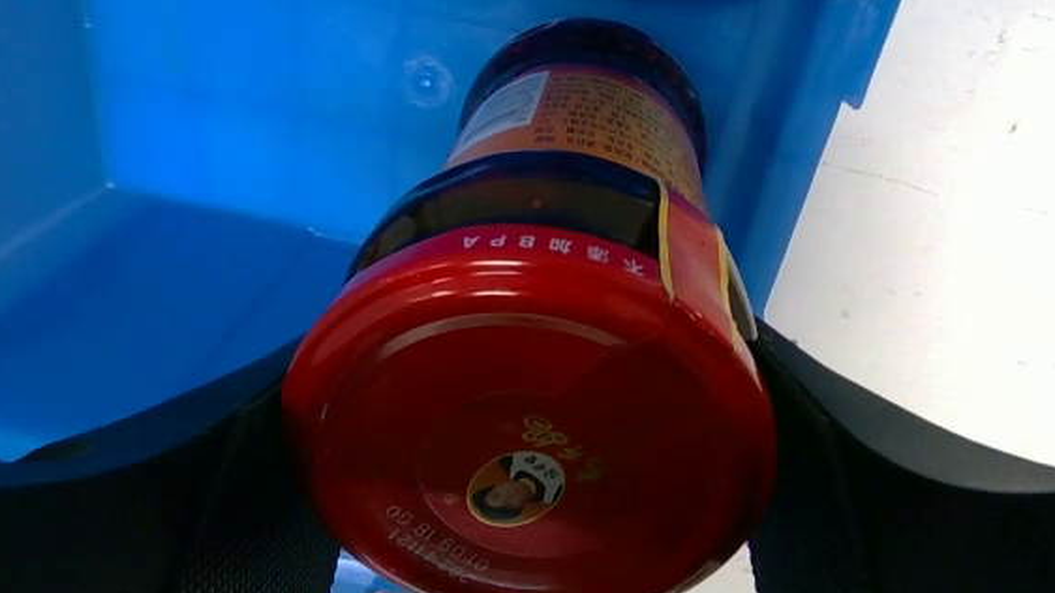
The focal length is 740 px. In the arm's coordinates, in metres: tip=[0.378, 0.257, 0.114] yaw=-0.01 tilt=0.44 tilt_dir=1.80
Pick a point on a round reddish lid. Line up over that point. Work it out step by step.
Round reddish lid: at (537, 443)
Spot straight below the gripper: (551, 316)
Error right in the image ≈ 0.007 m
Error up in the image ≈ 0.015 m, after correcting for the viewing angle (in raw pixels, the point is below the landing spot)
Image right, in the arm's axes = (cos(yaw), sin(yaw)) = (cos(-0.01), sin(-0.01)) = (1.000, -0.010)
Image up, in the arm's axes = (-sin(yaw), cos(yaw)) = (0.010, 1.000)
Move = error right × image right + error up × image up = 0.007 × (1.000, -0.010) + 0.015 × (0.010, 1.000) = (0.007, 0.015) m
Target = tip + move = (0.378, 0.257) + (0.007, 0.015) = (0.385, 0.272) m
Distance to move = √(0.007² + 0.015²) = 0.017 m
Lined up to begin with (within 0.02 m)? 0.017 < 0.02, so yes
